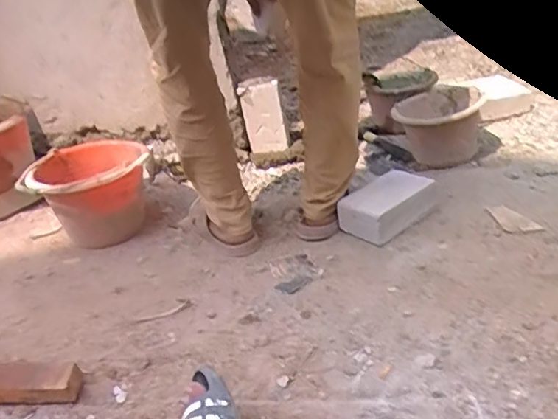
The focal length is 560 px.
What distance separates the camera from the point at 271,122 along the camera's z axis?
184.1cm

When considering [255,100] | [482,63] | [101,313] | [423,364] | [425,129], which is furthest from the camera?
[482,63]

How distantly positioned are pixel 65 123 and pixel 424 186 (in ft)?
4.069

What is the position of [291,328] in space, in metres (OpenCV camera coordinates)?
(0.023, 0.217, 1.017)

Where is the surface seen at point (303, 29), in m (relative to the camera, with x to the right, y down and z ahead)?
(0.041, -0.306, 0.947)

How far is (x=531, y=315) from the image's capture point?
0.963 m

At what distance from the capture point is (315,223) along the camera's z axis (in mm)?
1271

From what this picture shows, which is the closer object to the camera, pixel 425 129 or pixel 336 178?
pixel 336 178

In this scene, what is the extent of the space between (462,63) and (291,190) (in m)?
1.253

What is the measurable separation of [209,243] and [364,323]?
0.511 metres

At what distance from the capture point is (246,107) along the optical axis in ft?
5.890

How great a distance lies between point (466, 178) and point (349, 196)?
0.381m

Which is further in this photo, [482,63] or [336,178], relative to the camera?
[482,63]

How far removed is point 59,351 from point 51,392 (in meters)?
0.128

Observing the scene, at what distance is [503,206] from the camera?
1290 millimetres

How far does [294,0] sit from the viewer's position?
35.21 inches

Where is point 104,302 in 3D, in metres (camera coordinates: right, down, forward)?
(-0.363, 0.194, 1.156)

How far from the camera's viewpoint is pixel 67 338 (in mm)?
1059

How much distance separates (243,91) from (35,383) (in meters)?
1.108

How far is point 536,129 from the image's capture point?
170.1cm

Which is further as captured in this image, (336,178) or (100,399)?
(336,178)

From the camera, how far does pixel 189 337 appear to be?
1019 mm

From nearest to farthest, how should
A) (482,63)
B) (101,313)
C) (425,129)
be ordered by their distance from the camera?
(101,313) → (425,129) → (482,63)
